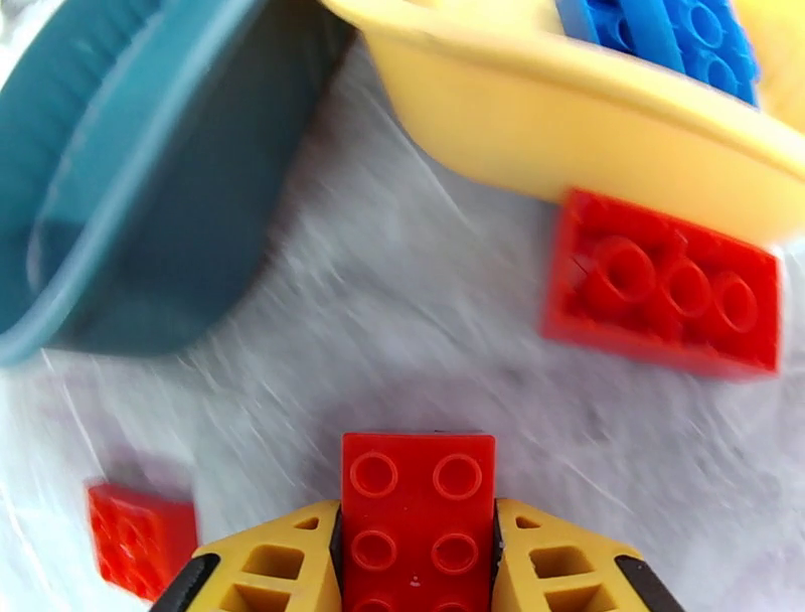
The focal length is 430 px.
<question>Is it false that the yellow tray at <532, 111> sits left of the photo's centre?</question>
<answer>yes</answer>
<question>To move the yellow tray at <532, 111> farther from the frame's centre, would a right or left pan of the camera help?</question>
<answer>left</answer>
